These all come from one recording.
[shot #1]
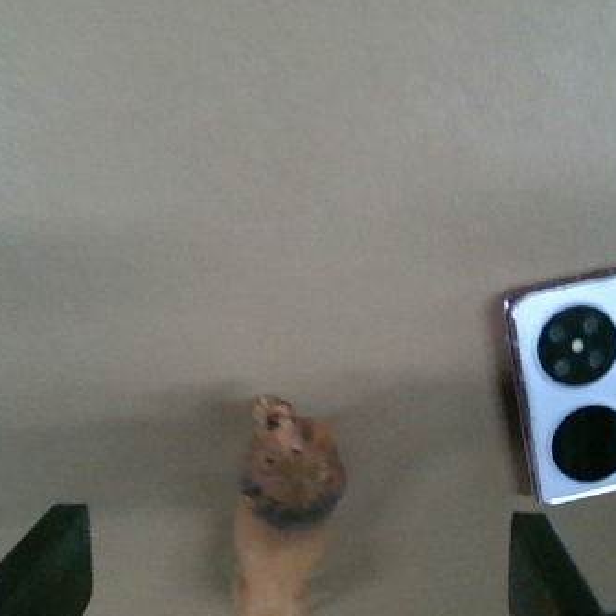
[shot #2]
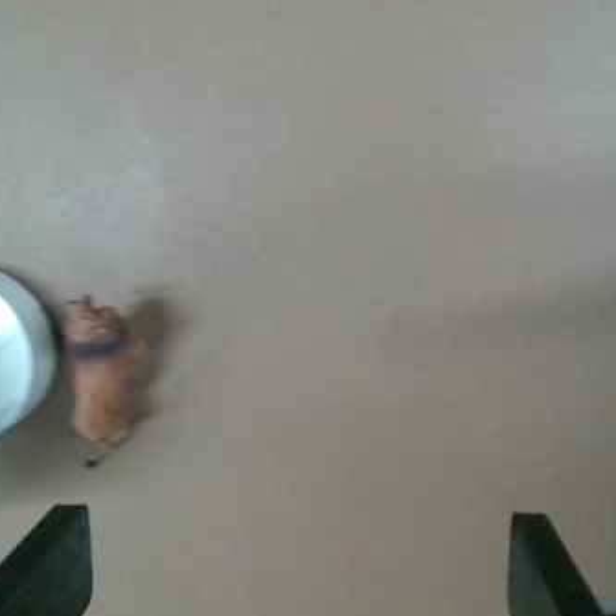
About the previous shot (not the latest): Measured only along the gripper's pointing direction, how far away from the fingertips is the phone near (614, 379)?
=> 104 millimeters
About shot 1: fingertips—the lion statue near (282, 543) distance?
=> 64 millimeters
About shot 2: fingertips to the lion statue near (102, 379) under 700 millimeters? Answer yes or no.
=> yes
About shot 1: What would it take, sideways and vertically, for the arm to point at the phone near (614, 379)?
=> 111 millimeters to the right; 17 millimeters up
